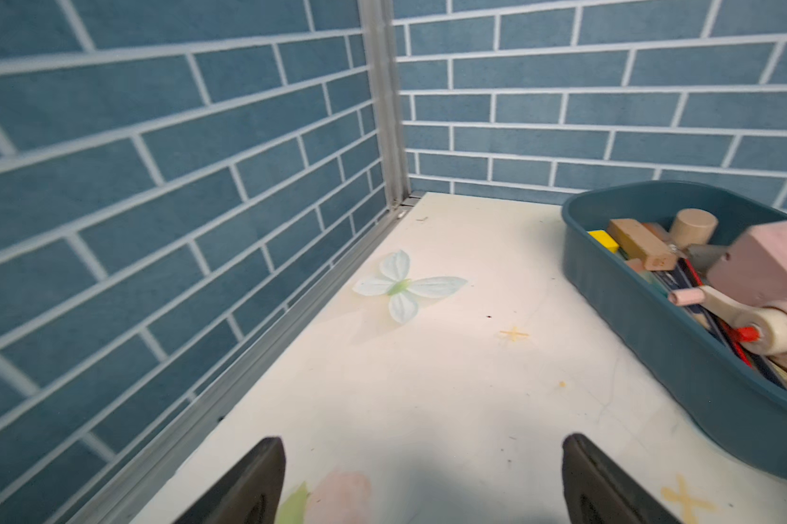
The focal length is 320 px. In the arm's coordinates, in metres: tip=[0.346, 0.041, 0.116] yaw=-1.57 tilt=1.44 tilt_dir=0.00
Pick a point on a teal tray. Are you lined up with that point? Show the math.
Teal tray: at (776, 432)
Going straight down, the gripper lands: below the image
Gap right in the image: about 0.170 m
Gap up in the image: about 0.033 m
Image right, in the arm's axes = (cos(yaw), sin(yaw)) = (cos(-1.57), sin(-1.57)) = (0.001, -1.000)
Image up, in the arm's axes = (-sin(yaw), cos(yaw)) = (1.000, 0.001)
Move = gap right * image right + gap up * image up = 0.170 * (0.001, -1.000) + 0.033 * (1.000, 0.001) = (0.033, -0.170) m
Target = tip + move = (0.346, 0.041) + (0.033, -0.170) = (0.379, -0.129) m
Distance to move = sqrt(0.033^2 + (-0.170)^2) = 0.173 m
Lined up (within 0.02 m)? 0.173 >= 0.02, so no
